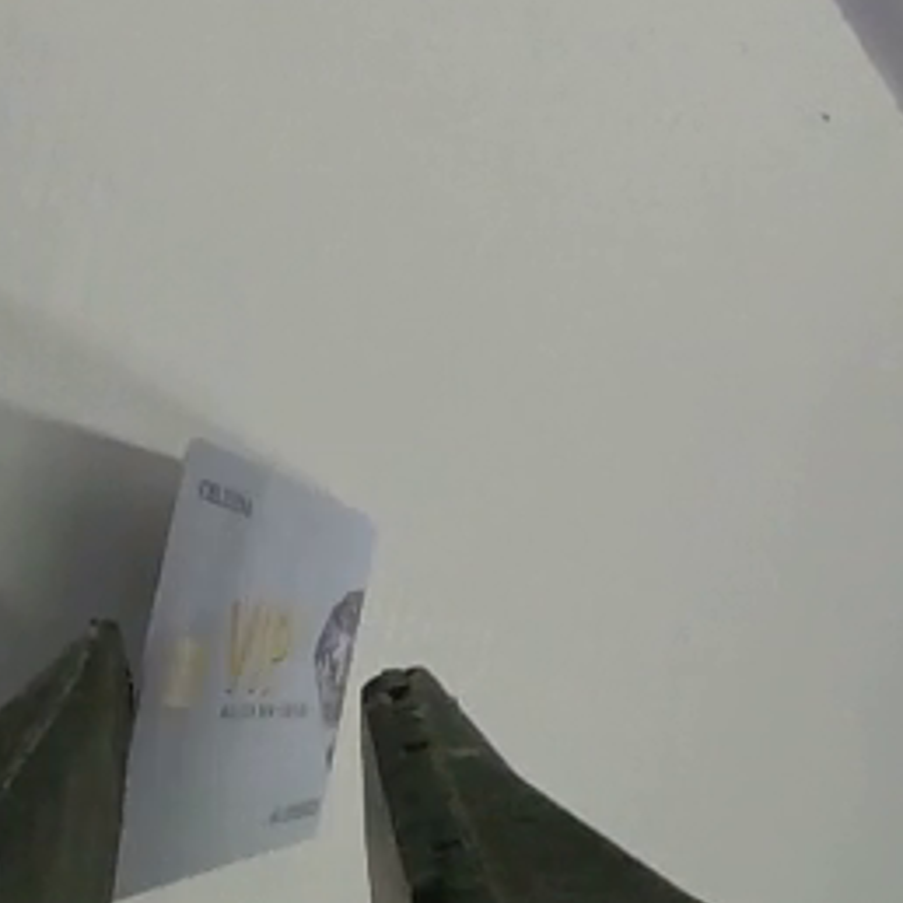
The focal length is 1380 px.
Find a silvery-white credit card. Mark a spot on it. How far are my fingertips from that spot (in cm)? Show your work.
Where the fingertips would meet: at (251, 697), depth: about 14.9 cm
Silvery-white credit card: at (271, 635), depth: about 20.9 cm
Forward = object depth - fingertip depth = 20.9 - 14.9 = 6.0 cm
Right of the fingertips: about 0.0 cm
Down from the fingertips: about -0.2 cm
Total distance = sqrt(forward^2 + right^2 + down^2) = sqrt(6.0^2 + 0.0^2 + (-0.2)^2) = 6.0 cm
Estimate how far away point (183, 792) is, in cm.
19.8
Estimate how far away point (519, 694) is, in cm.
27.9
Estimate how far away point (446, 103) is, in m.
0.24
